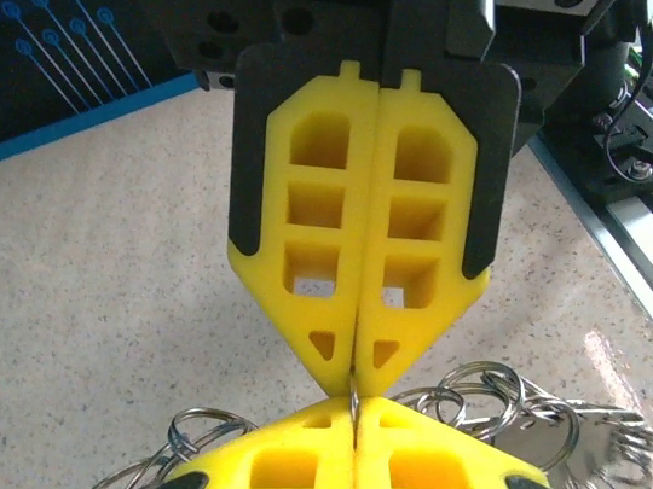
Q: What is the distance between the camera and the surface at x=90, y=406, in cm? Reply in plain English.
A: The camera sees the surface at x=90, y=406 at a depth of 32.9 centimeters.
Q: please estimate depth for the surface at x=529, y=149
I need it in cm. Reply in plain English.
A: The z-distance from the camera to the surface at x=529, y=149 is 35.1 centimeters.
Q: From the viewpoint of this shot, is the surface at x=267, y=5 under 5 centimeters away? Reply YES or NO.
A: NO
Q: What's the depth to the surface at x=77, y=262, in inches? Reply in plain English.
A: Seen from the camera, the surface at x=77, y=262 lies at a depth of 17.1 inches.
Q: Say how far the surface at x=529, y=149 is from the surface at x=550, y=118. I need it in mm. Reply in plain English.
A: The Euclidean distance from the surface at x=529, y=149 to the surface at x=550, y=118 measures 27 millimeters.
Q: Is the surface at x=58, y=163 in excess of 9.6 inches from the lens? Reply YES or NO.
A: YES
